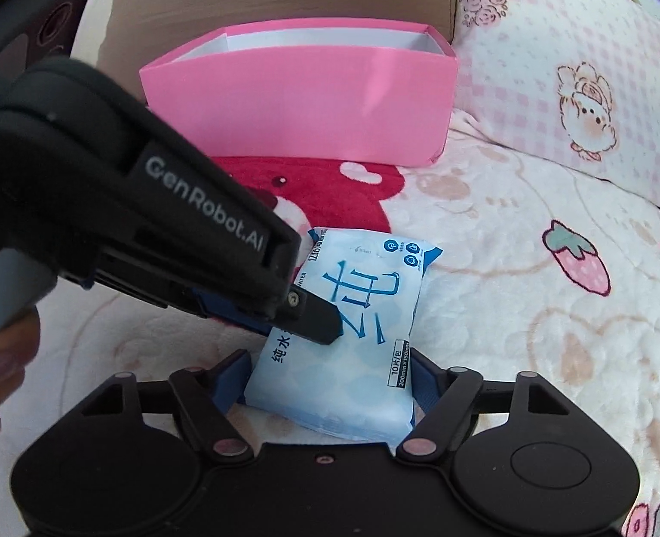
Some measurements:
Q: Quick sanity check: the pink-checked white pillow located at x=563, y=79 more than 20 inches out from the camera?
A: No.
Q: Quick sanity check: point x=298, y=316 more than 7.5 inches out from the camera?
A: No.
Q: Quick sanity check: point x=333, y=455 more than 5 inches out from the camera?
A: No.
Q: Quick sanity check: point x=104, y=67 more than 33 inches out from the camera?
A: No.
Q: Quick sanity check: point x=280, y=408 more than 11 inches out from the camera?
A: No.
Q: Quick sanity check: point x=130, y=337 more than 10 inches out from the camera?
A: No.
